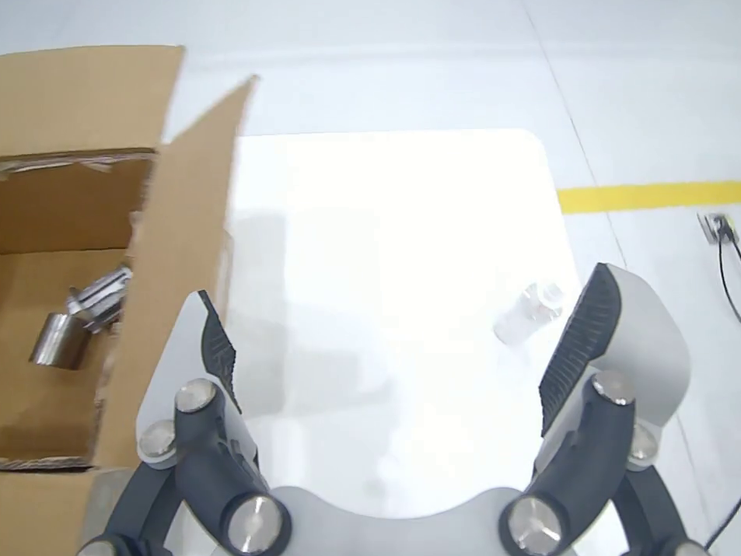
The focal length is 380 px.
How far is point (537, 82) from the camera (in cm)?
144.3
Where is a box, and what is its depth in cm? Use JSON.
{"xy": [52, 177], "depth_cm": 30.0}
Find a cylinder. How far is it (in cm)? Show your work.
Location: (62, 340)
Edges: (52, 366), (71, 315)
Size in the image = sqrt((71 - 52)^2 + (366 - 315)^2) = 54 px
Real size ≈ 5.0 cm
Depth = focal length * real size / size in the image = 380 * 5.0 / 54 = 35.2 cm
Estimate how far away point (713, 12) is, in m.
1.74
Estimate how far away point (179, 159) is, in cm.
26.7
